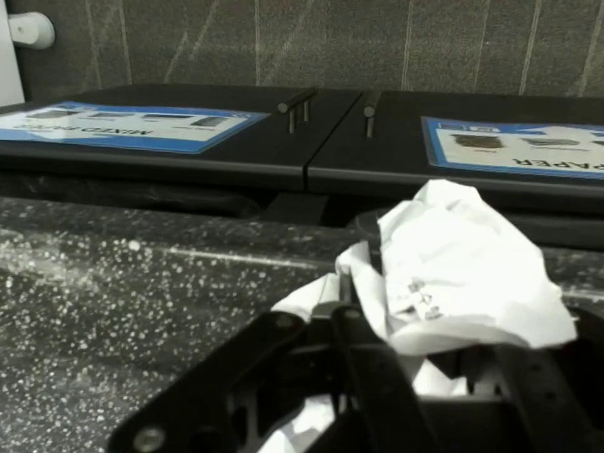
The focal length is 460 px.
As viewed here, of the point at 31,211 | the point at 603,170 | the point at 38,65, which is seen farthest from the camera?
the point at 38,65

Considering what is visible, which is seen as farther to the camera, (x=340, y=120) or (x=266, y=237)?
(x=340, y=120)

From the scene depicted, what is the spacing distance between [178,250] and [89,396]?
0.328ft

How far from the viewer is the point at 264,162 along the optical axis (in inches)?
14.19

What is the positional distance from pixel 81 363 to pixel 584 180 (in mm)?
334

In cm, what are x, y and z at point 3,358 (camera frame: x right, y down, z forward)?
(-14.7, 6.5, 22.6)

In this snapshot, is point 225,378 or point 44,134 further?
point 44,134

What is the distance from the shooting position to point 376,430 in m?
0.076

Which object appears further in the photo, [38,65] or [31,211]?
[38,65]

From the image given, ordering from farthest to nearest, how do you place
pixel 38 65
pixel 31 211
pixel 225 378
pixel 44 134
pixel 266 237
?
pixel 38 65 → pixel 44 134 → pixel 31 211 → pixel 266 237 → pixel 225 378

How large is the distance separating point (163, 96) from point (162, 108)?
0.468 feet

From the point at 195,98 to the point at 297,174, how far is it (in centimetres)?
40.8

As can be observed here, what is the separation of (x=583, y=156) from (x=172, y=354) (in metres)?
0.367

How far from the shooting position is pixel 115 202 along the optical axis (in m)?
0.395

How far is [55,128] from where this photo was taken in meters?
0.462

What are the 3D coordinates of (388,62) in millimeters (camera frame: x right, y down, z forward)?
(178, -337, 950)

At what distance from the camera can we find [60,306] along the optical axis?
206mm

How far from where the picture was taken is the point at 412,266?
12.8 centimetres

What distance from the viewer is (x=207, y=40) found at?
1013mm

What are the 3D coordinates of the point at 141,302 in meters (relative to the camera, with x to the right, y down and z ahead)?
(-0.068, 0.032, 0.195)

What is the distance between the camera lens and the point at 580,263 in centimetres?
17.1

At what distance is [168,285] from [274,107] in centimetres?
48.4

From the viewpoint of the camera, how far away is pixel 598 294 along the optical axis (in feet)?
0.511
